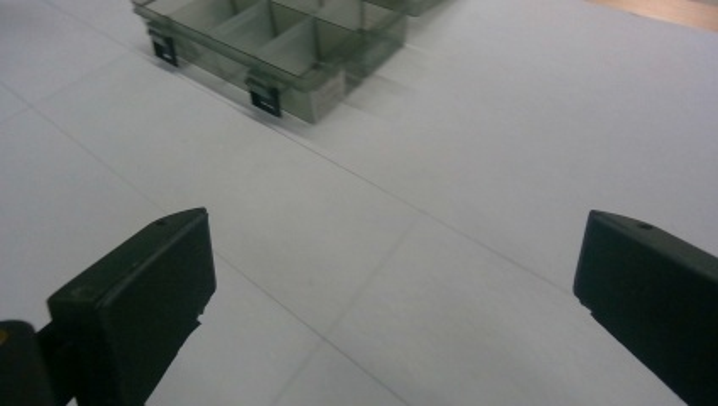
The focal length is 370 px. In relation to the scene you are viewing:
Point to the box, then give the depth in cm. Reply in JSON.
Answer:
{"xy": [280, 43], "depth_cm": 26.3}

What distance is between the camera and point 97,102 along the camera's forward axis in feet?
0.961

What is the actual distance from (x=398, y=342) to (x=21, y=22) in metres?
0.469

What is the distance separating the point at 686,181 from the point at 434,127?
16.2cm

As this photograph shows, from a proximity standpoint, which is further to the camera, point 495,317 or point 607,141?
point 607,141

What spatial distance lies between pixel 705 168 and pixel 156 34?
40.7 cm

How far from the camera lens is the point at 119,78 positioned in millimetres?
310

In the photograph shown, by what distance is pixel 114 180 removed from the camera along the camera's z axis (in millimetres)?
246

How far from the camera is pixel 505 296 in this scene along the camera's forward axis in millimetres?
193

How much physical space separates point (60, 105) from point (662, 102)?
0.465m

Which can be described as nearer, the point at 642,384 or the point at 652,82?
the point at 642,384

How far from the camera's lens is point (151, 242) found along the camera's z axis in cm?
7.1

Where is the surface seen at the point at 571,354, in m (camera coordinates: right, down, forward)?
(0.102, 0.073, 0.175)

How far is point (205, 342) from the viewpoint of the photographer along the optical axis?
0.184 meters

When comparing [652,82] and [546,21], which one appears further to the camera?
[546,21]

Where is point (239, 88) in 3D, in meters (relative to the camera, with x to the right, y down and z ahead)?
(-0.096, -0.092, 0.296)

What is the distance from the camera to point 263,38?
0.308 m

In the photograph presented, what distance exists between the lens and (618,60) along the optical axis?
302mm
